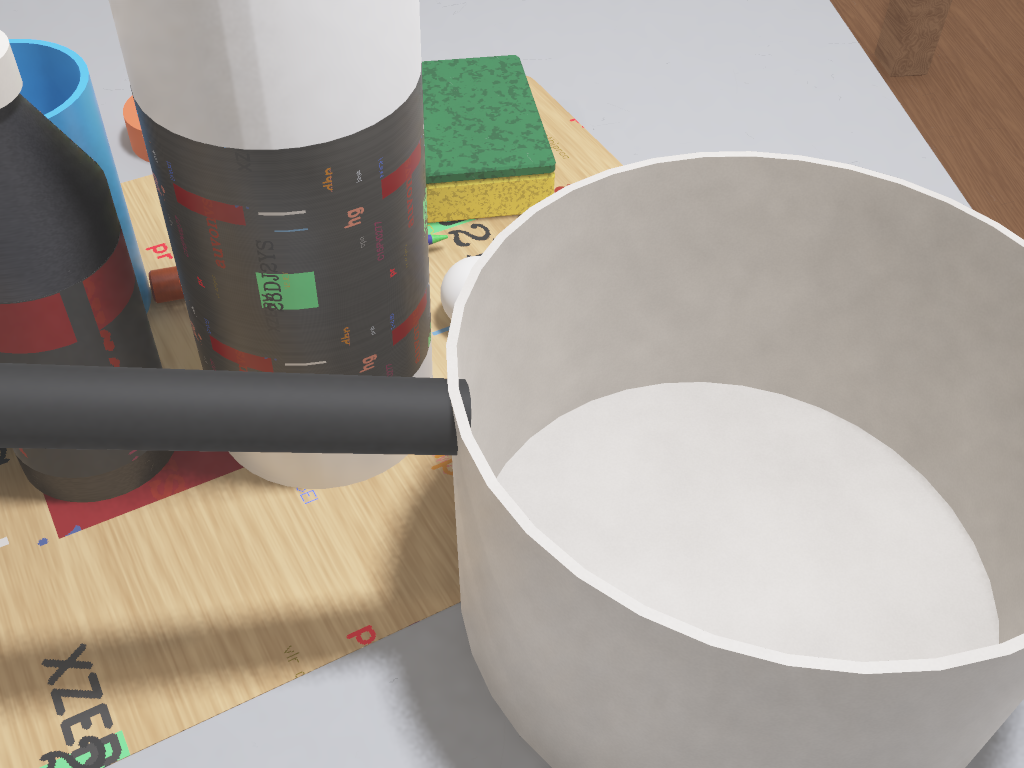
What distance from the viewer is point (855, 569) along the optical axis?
40.0cm

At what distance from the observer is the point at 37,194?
1.081ft

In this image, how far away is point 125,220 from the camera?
0.455 meters

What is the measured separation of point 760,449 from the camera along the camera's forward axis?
43.8cm

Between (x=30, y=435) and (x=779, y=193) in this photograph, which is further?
(x=779, y=193)

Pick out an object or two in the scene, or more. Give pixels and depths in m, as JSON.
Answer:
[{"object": "pot", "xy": [691, 462], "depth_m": 0.432}]

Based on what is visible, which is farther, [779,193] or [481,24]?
[481,24]

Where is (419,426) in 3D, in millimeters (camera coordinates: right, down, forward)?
(-25, 12, 299)

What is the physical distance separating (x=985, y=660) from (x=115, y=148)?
482mm

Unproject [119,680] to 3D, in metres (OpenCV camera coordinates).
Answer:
(-0.130, 0.098, 0.367)

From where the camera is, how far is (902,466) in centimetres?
43.4

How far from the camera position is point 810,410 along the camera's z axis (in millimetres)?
453

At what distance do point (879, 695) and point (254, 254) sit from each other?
8.45 inches

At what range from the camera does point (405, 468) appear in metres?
0.431

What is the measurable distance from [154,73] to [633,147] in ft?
1.071

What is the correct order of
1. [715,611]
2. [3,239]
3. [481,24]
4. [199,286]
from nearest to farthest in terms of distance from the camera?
[3,239], [199,286], [715,611], [481,24]

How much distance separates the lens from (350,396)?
0.295 m

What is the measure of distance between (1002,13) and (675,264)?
8.470ft
